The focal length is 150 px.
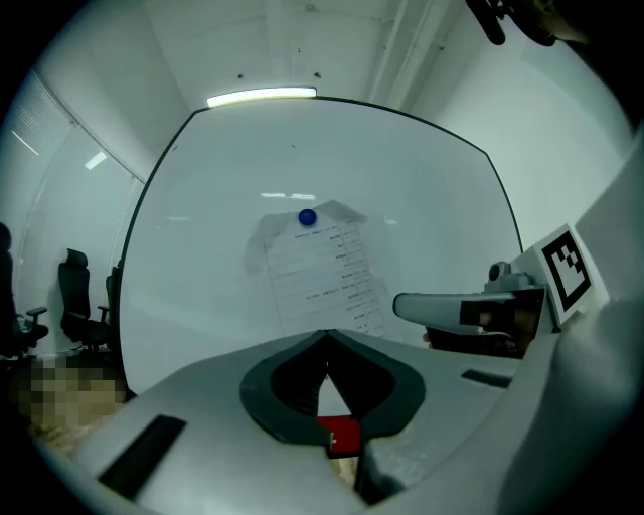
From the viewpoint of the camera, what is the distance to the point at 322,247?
24.1 cm

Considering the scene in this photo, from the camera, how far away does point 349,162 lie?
0.287 m

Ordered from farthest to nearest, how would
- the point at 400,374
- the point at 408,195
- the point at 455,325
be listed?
the point at 408,195, the point at 455,325, the point at 400,374

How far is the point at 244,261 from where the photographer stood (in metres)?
0.226

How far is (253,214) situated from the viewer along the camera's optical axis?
24.5 cm

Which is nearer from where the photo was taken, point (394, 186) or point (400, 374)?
point (400, 374)

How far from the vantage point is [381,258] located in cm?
24.5

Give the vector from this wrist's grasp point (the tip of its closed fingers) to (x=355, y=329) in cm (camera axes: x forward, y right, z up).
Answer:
(10.3, 4.1, -5.7)

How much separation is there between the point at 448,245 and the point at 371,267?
0.186 meters

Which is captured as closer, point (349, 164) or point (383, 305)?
point (383, 305)

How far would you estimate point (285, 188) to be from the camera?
261mm

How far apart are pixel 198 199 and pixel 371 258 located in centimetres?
35.0

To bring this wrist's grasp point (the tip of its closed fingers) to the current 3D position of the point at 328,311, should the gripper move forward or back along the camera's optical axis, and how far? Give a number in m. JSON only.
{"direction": "forward", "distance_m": 0.108}

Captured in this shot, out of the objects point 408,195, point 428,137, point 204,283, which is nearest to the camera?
point 204,283

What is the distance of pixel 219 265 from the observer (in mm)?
221

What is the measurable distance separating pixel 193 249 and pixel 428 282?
1.395 feet

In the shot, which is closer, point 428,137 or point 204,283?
point 204,283

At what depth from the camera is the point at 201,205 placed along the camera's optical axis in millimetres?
242

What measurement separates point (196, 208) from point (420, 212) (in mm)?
447

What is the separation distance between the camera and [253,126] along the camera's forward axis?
0.979 ft

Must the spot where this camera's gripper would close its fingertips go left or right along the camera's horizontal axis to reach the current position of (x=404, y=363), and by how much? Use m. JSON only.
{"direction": "right", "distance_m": 0.026}

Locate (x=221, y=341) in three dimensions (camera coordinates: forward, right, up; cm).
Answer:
(19.4, -15.8, -13.3)

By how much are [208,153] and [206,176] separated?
8.2cm

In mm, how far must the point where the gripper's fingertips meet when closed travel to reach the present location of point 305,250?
146

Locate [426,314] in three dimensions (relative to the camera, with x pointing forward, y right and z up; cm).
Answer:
(10.8, 8.6, -4.8)

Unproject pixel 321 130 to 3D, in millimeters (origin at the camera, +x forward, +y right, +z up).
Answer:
(305, -4, 307)

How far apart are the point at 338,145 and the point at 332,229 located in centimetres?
21.3
